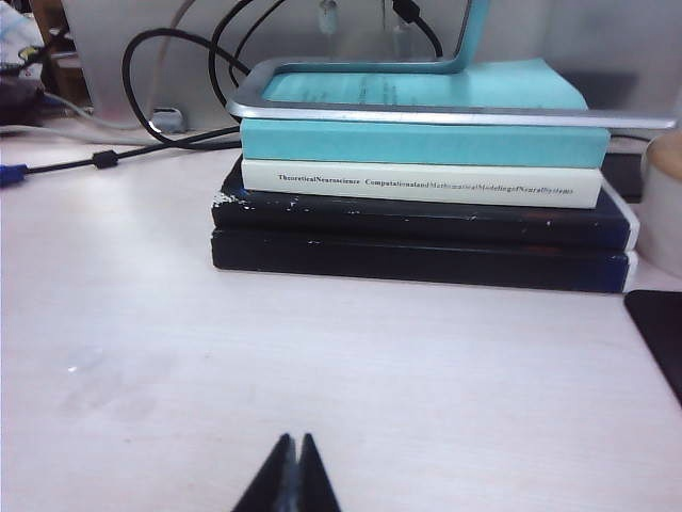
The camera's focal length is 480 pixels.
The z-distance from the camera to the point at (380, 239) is 13.3 in.
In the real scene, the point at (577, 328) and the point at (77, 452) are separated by 11.3 in, point to point.
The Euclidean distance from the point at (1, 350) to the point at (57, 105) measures 17.4 in.
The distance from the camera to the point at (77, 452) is 9.2 in.
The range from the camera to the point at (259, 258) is 13.7 in.
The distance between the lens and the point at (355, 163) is 13.3 in.
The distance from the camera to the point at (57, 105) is 24.3 in.
